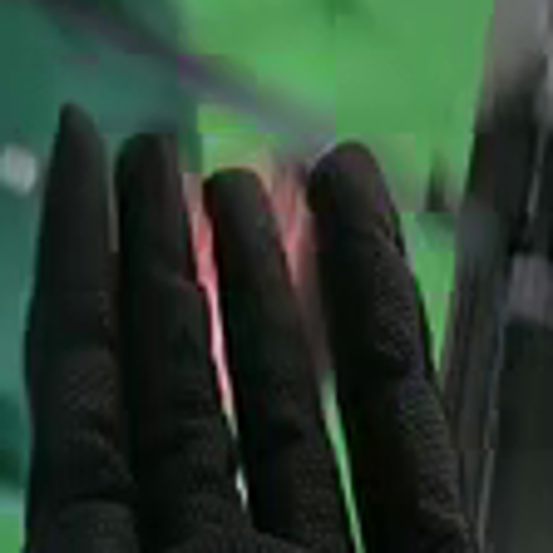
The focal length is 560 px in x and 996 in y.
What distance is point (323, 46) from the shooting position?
138.1 cm

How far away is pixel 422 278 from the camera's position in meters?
1.527

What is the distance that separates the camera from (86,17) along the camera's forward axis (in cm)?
42.1

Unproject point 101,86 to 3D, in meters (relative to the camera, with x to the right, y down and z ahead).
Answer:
(-0.247, -0.150, 0.779)

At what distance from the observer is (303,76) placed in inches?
53.80

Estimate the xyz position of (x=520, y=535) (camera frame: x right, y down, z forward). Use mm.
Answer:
(1076, 644, 2472)

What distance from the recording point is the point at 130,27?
432mm

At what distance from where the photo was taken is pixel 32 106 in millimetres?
747

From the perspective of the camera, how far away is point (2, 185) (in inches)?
29.05

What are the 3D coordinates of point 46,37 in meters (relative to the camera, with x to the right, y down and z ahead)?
(-0.314, -0.184, 0.752)

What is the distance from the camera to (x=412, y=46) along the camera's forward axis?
1498 millimetres

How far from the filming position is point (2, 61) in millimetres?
736
